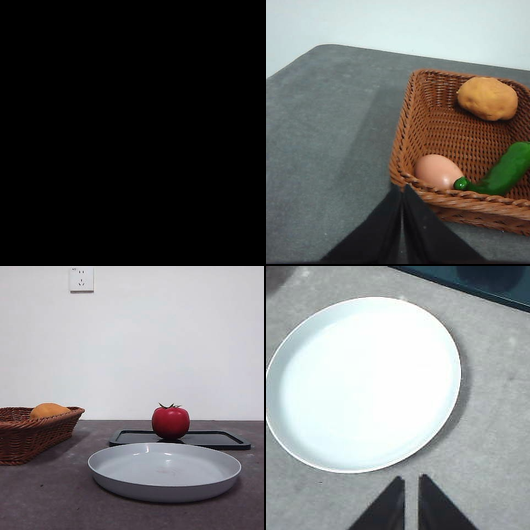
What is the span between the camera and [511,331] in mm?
396

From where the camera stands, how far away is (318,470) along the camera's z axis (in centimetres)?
36.1

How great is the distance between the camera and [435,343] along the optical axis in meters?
0.392

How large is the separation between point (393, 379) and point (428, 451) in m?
0.078

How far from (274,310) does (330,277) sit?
7.3cm

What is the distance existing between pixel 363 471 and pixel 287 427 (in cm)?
8.8

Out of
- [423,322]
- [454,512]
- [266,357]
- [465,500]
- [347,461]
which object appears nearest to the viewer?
[454,512]

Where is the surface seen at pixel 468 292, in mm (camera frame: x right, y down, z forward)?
(74, -110, 425)

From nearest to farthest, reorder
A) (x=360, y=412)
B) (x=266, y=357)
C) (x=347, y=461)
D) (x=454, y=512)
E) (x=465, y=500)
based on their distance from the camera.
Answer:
(x=454, y=512)
(x=465, y=500)
(x=347, y=461)
(x=360, y=412)
(x=266, y=357)

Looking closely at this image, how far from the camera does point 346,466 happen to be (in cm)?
34.6

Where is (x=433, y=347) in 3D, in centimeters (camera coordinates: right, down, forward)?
(3.4, -4.9, 39.2)

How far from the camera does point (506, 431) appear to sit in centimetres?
35.0

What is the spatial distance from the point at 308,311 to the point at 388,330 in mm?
98

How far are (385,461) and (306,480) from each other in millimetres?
73

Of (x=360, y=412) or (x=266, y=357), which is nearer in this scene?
(x=360, y=412)

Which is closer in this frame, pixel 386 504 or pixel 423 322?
pixel 386 504

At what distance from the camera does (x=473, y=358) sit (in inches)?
15.32

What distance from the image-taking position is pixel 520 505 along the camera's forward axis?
0.321 m

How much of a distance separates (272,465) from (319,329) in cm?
14.3

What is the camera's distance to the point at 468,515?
0.323 meters

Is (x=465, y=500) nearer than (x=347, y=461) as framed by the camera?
Yes

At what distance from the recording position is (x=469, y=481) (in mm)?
336

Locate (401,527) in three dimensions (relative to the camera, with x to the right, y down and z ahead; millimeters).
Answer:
(1, 32, 104)
